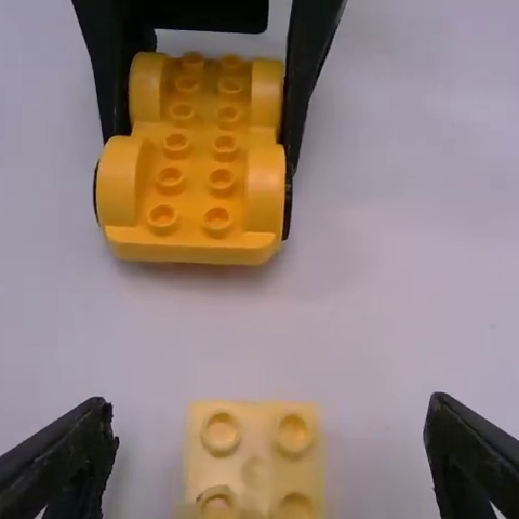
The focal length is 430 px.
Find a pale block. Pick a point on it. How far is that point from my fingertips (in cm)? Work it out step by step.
Where the fingertips would meet: pixel (269, 420), depth ≈ 9.5 cm
Pale block: pixel (255, 460), depth ≈ 9.4 cm
Forward = object depth - fingertip depth = 9.4 - 9.5 = -0.1 cm
Right of the fingertips ≈ -0.3 cm
Down from the fingertips ≈ 0.8 cm
Straight-line distance = √(forward² + right² + down²) = √((-0.1)² + (-0.3)² + 0.8²) = 0.9 cm
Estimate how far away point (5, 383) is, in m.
0.116
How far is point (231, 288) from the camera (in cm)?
14.3
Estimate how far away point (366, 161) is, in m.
0.190
